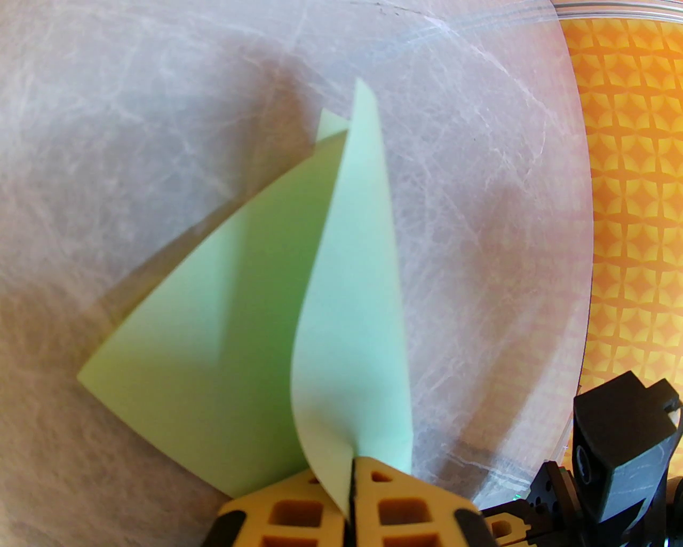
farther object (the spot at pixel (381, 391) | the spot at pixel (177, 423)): The spot at pixel (381, 391).
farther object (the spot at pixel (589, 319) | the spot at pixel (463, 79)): The spot at pixel (589, 319).
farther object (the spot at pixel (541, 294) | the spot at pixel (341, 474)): The spot at pixel (541, 294).
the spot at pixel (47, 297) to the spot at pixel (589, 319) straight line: 686 millimetres.
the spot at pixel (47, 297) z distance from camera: 42 millimetres.
